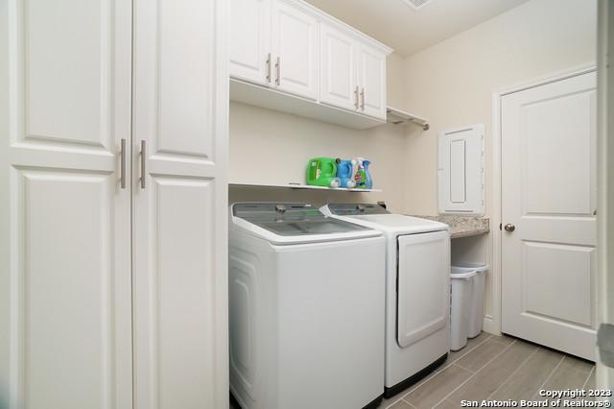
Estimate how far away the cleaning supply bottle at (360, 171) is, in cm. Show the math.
Edges: (358, 157), (361, 188)
Physical size ≈ 28.2 cm
Size in pixels = √((361 − 358)² + (188 − 157)²) = 31 px
Focal length ≈ 260 px
Depth = focal length × physical size ÷ size in pixels = 260 × 28.2 ÷ 31 = 236.5 cm
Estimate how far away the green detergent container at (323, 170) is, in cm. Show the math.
Edges: (305, 172), (336, 172)
Physical size ≈ 25.8 cm
Size in pixels = 336 − 305 = 31 px
Depth = focal length × physical size ÷ size in pixels = 260 × 25.8 ÷ 31 = 216.4 cm
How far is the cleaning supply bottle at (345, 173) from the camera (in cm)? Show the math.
Edges: (344, 158), (344, 187)
Physical size ≈ 24.6 cm
Size in pixels = 187 − 158 = 29 px
Depth = focal length × physical size ÷ size in pixels = 260 × 24.6 ÷ 29 = 220.6 cm
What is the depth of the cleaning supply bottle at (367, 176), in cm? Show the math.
Edges: (366, 159), (369, 189)
Physical size ≈ 27.3 cm
Size in pixels = √((369 − 366)² + (189 − 159)²) = 30 px
Depth = focal length × physical size ÷ size in pixels = 260 × 27.3 ÷ 30 = 236.6 cm
